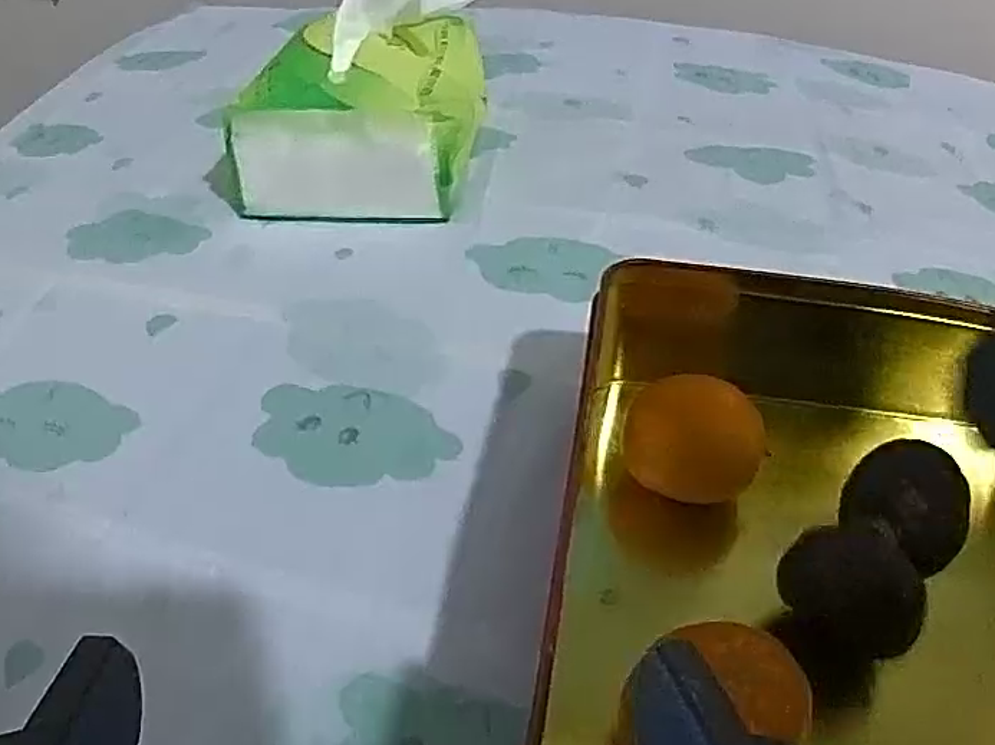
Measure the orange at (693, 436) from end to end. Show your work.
Physical size: about 3.5 cm
Edges: (673, 499), (713, 378)
Apparent size = sqrt((713 - 673)^2 + (499 - 378)^2) = 127 px
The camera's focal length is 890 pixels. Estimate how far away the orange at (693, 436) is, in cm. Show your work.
Distance from the camera = focal length * physical size / apparent size = 890 * 3.5 / 127 = 24.5 cm
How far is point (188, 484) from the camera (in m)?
0.262
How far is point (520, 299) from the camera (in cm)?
32.4
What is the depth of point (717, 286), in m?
0.245
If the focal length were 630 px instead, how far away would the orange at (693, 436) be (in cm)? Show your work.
Distance from the camera = focal length * physical size / apparent size = 630 * 3.5 / 127 = 17.4 cm
